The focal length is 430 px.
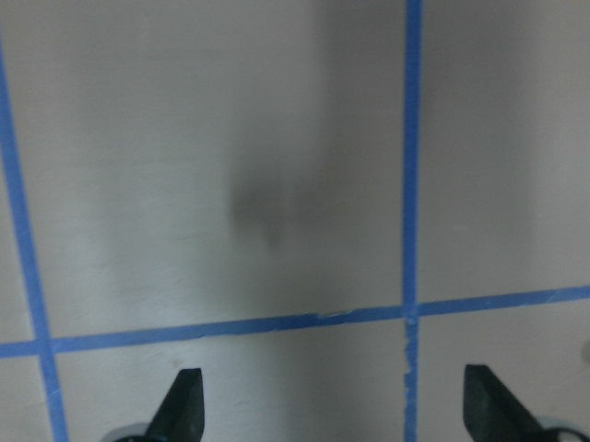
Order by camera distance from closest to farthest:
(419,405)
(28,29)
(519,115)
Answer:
(28,29), (519,115), (419,405)

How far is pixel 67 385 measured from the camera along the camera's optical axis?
0.873 feet

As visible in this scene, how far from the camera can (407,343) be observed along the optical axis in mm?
286

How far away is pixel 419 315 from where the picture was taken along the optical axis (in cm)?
28.4

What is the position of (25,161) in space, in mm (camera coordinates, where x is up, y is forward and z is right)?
(33, 242, -156)

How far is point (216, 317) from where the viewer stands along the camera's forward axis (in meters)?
0.269

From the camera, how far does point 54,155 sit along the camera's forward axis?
24.3cm

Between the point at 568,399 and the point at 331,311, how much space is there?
19.0 cm

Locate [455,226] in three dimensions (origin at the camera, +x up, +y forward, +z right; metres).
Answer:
(-0.004, 0.276, 0.101)

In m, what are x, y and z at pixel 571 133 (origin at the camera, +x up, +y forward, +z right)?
(0.056, 0.273, 0.175)

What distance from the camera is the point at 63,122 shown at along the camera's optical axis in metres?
0.240

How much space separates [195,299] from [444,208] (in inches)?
6.60

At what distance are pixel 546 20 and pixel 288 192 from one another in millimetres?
190

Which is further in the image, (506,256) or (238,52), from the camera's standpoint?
(506,256)

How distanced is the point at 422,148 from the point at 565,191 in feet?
0.338

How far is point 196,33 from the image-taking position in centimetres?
24.0

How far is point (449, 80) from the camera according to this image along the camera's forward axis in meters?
0.259

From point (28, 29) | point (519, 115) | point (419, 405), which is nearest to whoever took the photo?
point (28, 29)

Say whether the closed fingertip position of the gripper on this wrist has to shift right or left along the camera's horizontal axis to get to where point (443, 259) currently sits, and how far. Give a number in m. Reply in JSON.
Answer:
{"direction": "right", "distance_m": 0.083}

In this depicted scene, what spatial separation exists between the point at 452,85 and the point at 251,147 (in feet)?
0.420

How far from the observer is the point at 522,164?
27.3 cm

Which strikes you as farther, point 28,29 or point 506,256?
point 506,256

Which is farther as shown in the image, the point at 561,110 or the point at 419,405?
the point at 419,405

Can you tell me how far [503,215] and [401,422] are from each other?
0.518ft

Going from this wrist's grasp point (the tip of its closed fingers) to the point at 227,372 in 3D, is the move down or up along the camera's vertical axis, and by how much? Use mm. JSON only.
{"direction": "down", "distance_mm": 40}

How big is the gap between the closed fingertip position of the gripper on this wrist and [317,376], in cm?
13.0

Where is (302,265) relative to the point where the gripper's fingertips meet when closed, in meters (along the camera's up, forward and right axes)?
(0.030, 0.109, -0.009)
